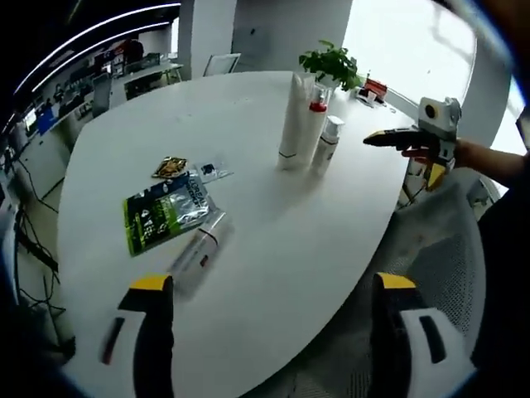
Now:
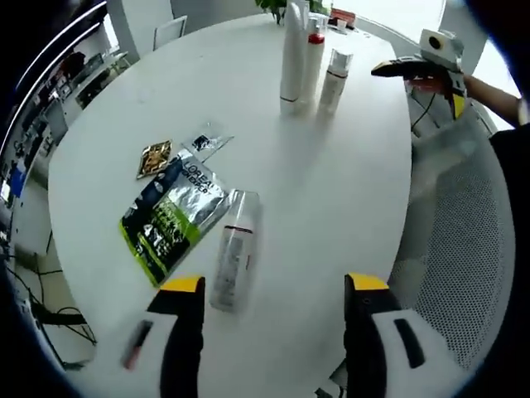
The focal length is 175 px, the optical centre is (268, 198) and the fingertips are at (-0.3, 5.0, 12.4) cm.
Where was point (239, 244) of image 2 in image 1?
[203, 243]
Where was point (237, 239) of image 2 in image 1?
[204, 240]
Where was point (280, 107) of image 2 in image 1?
[278, 160]
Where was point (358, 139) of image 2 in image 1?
[337, 201]
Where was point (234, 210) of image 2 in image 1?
[211, 222]
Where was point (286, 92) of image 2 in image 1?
[284, 148]
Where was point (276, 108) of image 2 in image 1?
[274, 160]
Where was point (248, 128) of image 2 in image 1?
[247, 170]
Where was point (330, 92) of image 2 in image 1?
[321, 156]
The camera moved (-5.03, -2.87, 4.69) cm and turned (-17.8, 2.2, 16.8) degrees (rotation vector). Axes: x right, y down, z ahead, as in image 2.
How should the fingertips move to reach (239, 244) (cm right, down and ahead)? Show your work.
In image 1: (203, 243)
Lens distortion: too large to triangulate
Depth by eye ≈ 15.9 cm
Right of the camera = (x - centre x) × depth / focal length = (239 - 268) × 15.9 / 175 = -2.6 cm
Down from the camera = (y - centre y) × depth / focal length = (244 - 198) × 15.9 / 175 = 4.2 cm
From the fingertips = (right, down, depth) - fingertips = (-2.6, 4.2, 15.9) - (-0.3, 5.0, 12.4) = (-2.3, -0.8, 3.5) cm
If I closed now, would that point be between the fingertips? no
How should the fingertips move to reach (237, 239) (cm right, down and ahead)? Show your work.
In image 1: (204, 240)
Lens distortion: too large to triangulate
Depth by eye ≈ 16.0 cm
Right of the camera = (x - centre x) × depth / focal length = (237 - 268) × 16.0 / 175 = -2.8 cm
Down from the camera = (y - centre y) × depth / focal length = (239 - 198) × 16.0 / 175 = 3.7 cm
From the fingertips = (right, down, depth) - fingertips = (-2.8, 3.7, 16.0) - (-0.3, 5.0, 12.4) = (-2.5, -1.3, 3.6) cm
If I closed now, would that point be between the fingertips? no
